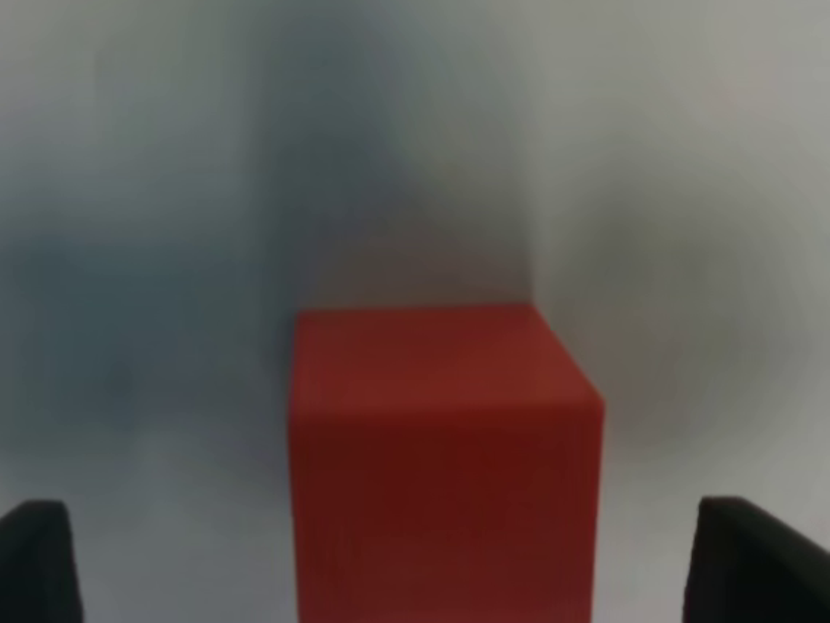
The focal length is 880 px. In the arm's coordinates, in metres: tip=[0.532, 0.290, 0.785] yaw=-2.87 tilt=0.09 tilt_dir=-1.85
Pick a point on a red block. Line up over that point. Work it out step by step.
Red block: pixel (446, 469)
Going straight down, the gripper lands at: (396, 527)
Gap right in the picture ≈ 0.006 m
Gap up in the picture ≈ 0.011 m
Picture right, in the arm's axes = (cos(yaw), sin(yaw)) = (cos(-2.87), sin(-2.87)) = (-0.963, -0.268)
Picture up, in the arm's axes = (-sin(yaw), cos(yaw)) = (0.268, -0.963)
Move = gap right × picture right + gap up × picture up = 0.006 × (-0.963, -0.268) + 0.011 × (0.268, -0.963) = (-0.003, -0.012) m
Goal = tip + move = (0.532, 0.290) + (-0.003, -0.012) = (0.529, 0.278) m
Distance to move = √((-0.003)² + (-0.012)²) = 0.012 m
Lined up already (within 0.02 m)? 0.012 < 0.02, so yes
